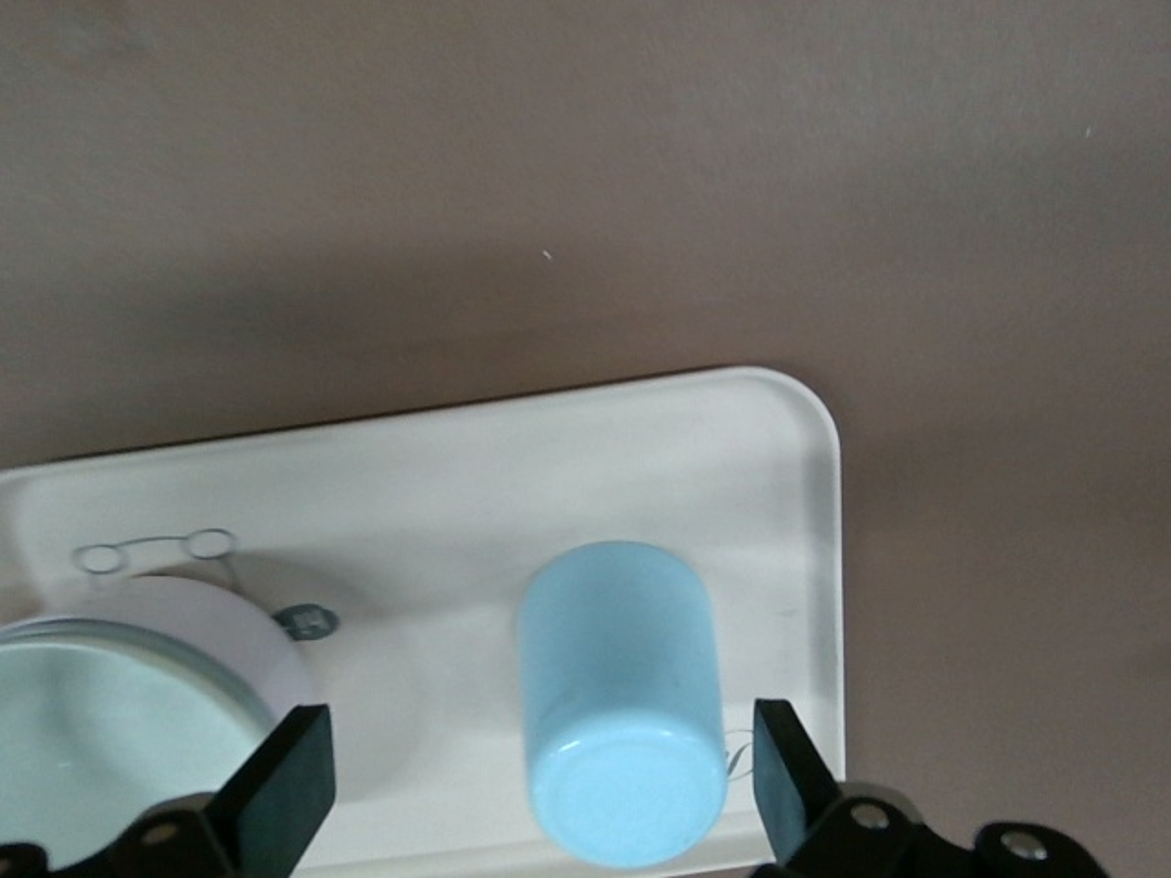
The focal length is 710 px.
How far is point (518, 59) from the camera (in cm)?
20.6
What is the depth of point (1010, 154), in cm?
21.9
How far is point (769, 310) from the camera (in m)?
0.234
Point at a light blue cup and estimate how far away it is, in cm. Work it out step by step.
Pixel: (619, 675)
Edges: (524, 712), (719, 697)
Apparent size = √((719 - 524)² + (712 - 697)²) = 196 px
Actual size ≈ 6.0 cm
Distance from the camera = focal length · actual size / apparent size = 710 · 6.0 / 196 = 21.7 cm
